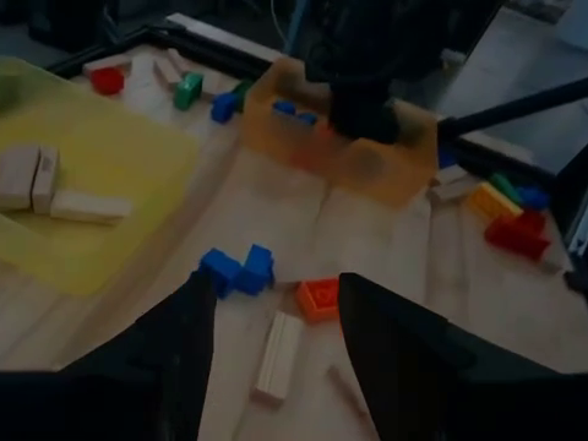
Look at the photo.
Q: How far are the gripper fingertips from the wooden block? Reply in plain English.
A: My estimate: 218 millimetres.
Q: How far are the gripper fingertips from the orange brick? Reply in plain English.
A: My estimate: 253 millimetres.
